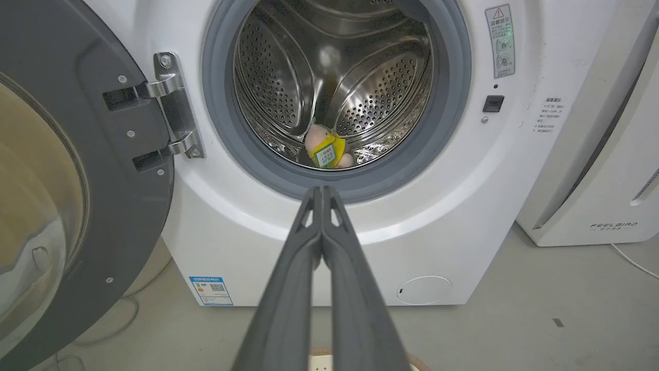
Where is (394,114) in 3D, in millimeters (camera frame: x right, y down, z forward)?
(195, -186, 741)

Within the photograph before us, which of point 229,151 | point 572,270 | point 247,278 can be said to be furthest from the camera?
point 572,270

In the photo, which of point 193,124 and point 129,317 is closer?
point 193,124

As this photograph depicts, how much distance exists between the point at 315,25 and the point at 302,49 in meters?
0.064

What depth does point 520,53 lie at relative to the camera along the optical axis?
29.2cm

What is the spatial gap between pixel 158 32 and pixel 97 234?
24.2 centimetres

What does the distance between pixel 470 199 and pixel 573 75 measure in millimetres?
200

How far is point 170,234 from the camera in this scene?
17.27 inches

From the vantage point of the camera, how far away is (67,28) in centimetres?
20.8

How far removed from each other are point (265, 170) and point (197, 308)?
43.8cm

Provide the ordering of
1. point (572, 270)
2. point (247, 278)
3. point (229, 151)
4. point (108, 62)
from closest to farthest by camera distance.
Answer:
point (108, 62), point (229, 151), point (247, 278), point (572, 270)

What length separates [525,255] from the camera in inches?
28.10

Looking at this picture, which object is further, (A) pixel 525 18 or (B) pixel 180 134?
(B) pixel 180 134

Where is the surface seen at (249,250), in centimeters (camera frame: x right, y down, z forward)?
(-14.0, 13.0, 45.8)

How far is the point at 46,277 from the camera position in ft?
0.658

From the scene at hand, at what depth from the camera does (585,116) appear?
56.2 centimetres

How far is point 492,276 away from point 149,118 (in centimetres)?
80.9

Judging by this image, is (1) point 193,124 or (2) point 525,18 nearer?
(2) point 525,18

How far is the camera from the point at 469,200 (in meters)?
0.391

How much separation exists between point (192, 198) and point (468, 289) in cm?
56.9

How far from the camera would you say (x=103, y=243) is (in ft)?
0.967

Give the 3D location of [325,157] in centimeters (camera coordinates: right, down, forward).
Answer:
(-0.4, -4.0, 50.3)

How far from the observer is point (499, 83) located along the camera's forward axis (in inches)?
12.37
